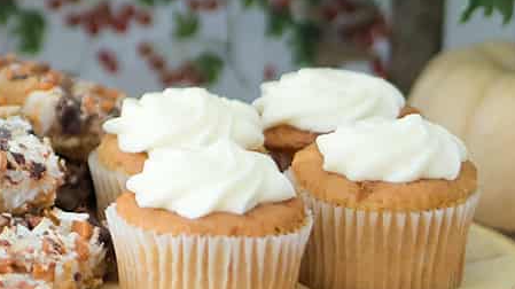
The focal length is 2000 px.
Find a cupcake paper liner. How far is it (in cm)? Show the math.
Location: (207, 281)
Endpoints: (119, 276), (296, 286)
Size in the image = sqrt((296 - 119)**2 + (286 - 276)**2) = 177 px
Physical size ~ 6.0 cm
Depth = focal length * physical size / size in the image = 2000 * 6.0 / 177 = 67.8 cm
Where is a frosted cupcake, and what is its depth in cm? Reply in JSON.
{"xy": [209, 244], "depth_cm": 67.3}
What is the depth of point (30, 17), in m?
0.951
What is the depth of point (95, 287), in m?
0.711
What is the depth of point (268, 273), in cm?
67.6
